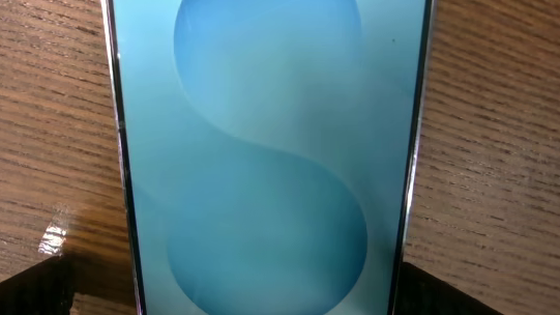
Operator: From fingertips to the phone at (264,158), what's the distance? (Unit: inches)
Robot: 1.5 inches
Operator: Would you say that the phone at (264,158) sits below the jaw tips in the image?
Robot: no
